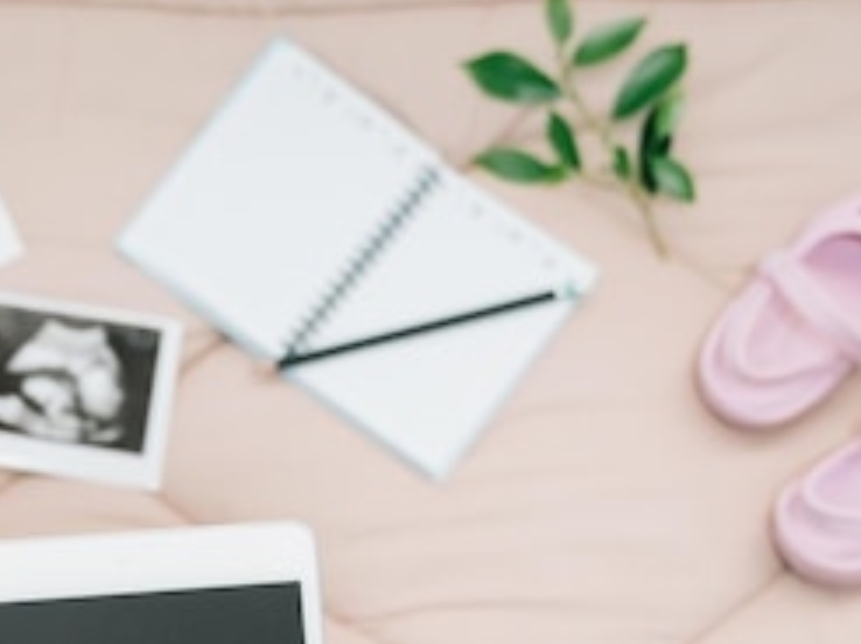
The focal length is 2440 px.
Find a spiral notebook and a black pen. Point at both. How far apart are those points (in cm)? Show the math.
Spiral notebook: pixel (355, 257), depth: about 111.3 cm
Black pen: pixel (414, 330), depth: about 109.5 cm
Gap in the image plane: about 4.4 cm
Depth gap = 111.3 - 109.5 = 1.8 cm
Distance = sqrt(gap in the image plane^2 + depth gap^2) = sqrt(4.4^2 + 1.8^2) = 4.8 cm
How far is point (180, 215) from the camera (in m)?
1.111
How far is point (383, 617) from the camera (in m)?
1.063
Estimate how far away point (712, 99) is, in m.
1.120
